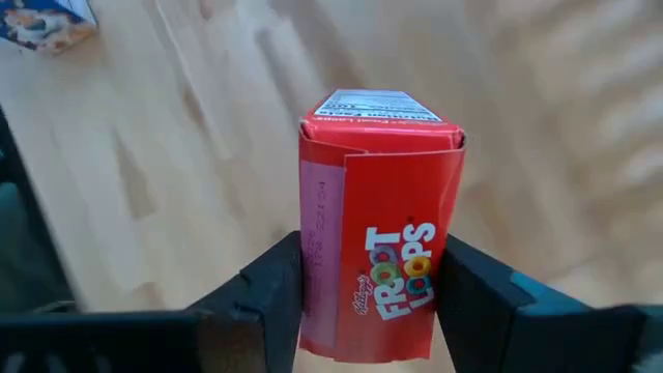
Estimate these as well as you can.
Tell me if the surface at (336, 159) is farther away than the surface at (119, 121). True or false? False.
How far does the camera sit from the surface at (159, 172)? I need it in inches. 15 inches.
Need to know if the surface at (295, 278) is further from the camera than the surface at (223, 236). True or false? False.
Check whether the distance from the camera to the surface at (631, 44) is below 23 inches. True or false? True.
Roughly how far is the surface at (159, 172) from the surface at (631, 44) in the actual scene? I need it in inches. 20 inches.
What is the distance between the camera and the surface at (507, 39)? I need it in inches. 13 inches.
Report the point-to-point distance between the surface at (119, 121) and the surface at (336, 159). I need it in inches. 16 inches.
